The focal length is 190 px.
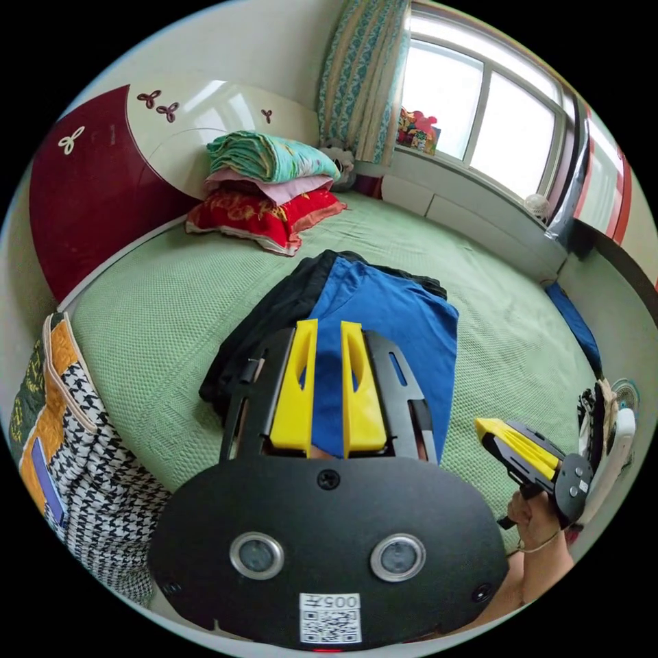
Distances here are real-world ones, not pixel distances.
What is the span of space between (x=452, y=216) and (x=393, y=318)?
157.9 cm

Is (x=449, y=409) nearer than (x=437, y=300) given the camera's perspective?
Yes

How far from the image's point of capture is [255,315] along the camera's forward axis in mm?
291

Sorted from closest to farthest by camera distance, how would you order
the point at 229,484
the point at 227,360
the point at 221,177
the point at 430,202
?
the point at 229,484 < the point at 227,360 < the point at 221,177 < the point at 430,202

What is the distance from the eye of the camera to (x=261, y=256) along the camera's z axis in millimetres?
490

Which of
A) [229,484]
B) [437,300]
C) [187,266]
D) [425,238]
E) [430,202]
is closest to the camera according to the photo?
[229,484]

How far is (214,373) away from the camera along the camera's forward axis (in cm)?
22.8

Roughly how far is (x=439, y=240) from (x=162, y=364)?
1281 millimetres

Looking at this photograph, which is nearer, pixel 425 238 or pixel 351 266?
pixel 351 266

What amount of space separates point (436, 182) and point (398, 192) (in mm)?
323

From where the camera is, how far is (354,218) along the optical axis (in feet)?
2.794

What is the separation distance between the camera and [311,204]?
2.214 feet

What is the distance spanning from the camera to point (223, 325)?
318mm

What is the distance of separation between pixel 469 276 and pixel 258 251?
2.660 ft

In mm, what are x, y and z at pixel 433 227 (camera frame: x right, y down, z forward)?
(720, -757, 1138)

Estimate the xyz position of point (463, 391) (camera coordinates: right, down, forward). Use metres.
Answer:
(0.249, 0.109, 0.306)

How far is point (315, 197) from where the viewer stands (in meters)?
0.706

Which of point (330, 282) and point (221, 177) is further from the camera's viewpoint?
point (221, 177)

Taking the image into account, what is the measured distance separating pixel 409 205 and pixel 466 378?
1.547m

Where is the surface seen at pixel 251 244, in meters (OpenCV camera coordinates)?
(-0.247, -0.275, 0.527)

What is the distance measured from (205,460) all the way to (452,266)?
3.112ft

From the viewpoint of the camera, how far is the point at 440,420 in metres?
0.243

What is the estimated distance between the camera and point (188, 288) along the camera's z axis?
1.178 ft
